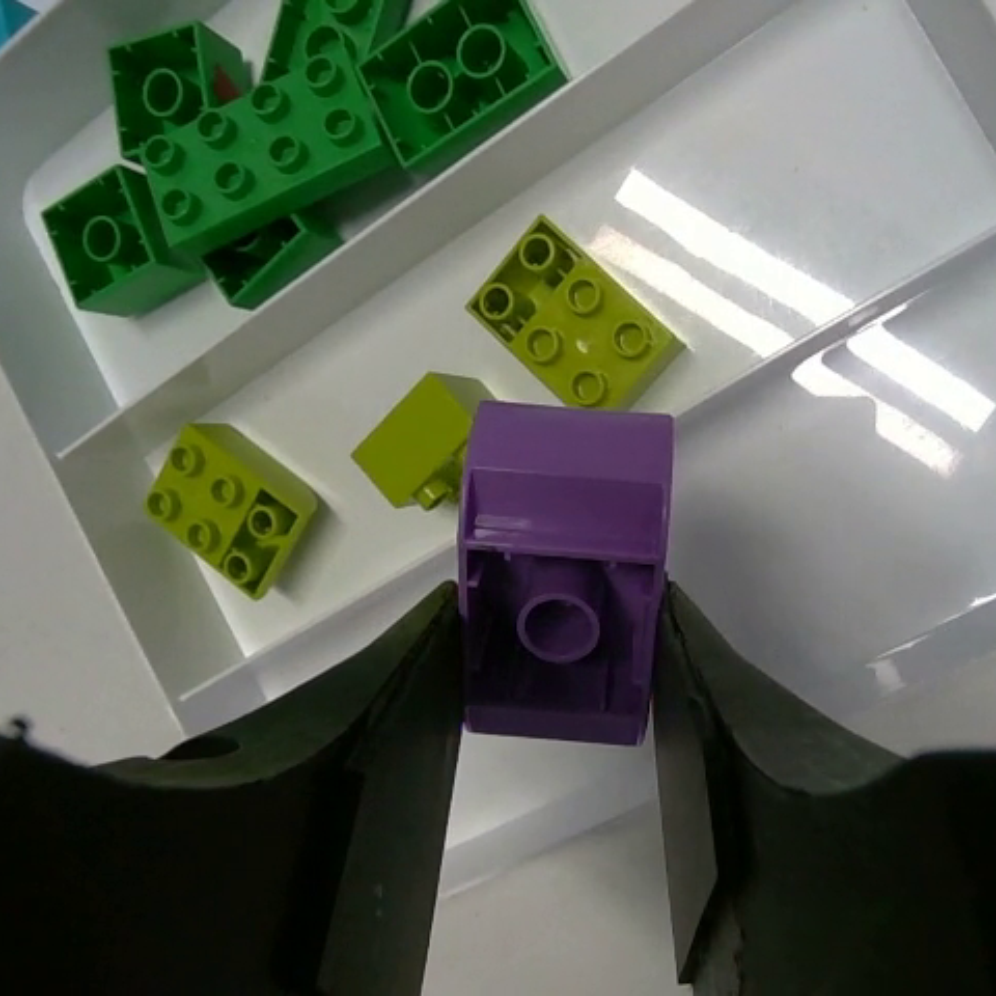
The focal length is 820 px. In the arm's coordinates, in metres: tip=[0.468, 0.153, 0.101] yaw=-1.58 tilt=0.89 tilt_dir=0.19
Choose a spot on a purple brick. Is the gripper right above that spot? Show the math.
Purple brick: pixel (565, 486)
Going straight down, the gripper lands at: (561, 600)
Offset right in the picture: about 0.006 m
Offset up in the picture: about 0.021 m
Picture right, in the arm's axes = (cos(yaw), sin(yaw)) = (cos(-1.58), sin(-1.58)) = (-0.009, -1.000)
Picture up, in the arm's axes = (-sin(yaw), cos(yaw)) = (1.000, -0.009)
Move = offset right * picture right + offset up * picture up = 0.006 * (-0.009, -1.000) + 0.021 * (1.000, -0.009) = (0.021, -0.006) m
Goal = tip + move = (0.468, 0.153) + (0.021, -0.006) = (0.489, 0.147) m
Length of the move = sqrt(0.021^2 + (-0.006)^2) = 0.022 m
Lined up (within 0.02 m)? 0.022 >= 0.02, so no
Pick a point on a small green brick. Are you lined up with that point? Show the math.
Small green brick: pixel (413, 455)
Going straight down, the gripper lands at: (561, 600)
Offset right in the picture: about -0.052 m
Offset up in the picture: about 0.029 m
Picture right, in the arm's axes = (cos(yaw), sin(yaw)) = (cos(-1.58), sin(-1.58)) = (-0.009, -1.000)
Picture up, in the arm's axes = (-sin(yaw), cos(yaw)) = (1.000, -0.009)
Move = offset right * picture right + offset up * picture up = -0.052 * (-0.009, -1.000) + 0.029 * (1.000, -0.009) = (0.029, 0.052) m
Goal = tip + move = (0.468, 0.153) + (0.029, 0.052) = (0.497, 0.205) m
Length of the move = sqrt(0.029^2 + 0.052^2) = 0.060 m
Lined up (within 0.02 m)? 0.060 >= 0.02, so no
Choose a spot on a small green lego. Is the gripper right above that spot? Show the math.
Small green lego: pixel (252, 268)
Going straight down, the gripper lands at: (561, 600)
Offset right in the picture: about -0.110 m
Offset up in the picture: about 0.084 m
Picture right, in the arm's axes = (cos(yaw), sin(yaw)) = (cos(-1.58), sin(-1.58)) = (-0.009, -1.000)
Picture up, in the arm's axes = (-sin(yaw), cos(yaw)) = (1.000, -0.009)
Move = offset right * picture right + offset up * picture up = -0.110 * (-0.009, -1.000) + 0.084 * (1.000, -0.009) = (0.085, 0.109) m
Goal = tip + move = (0.468, 0.153) + (0.085, 0.109) = (0.553, 0.262) m
Length of the move = sqrt(0.085^2 + 0.109^2) = 0.138 m
Lined up (within 0.02 m)? 0.138 >= 0.02, so no
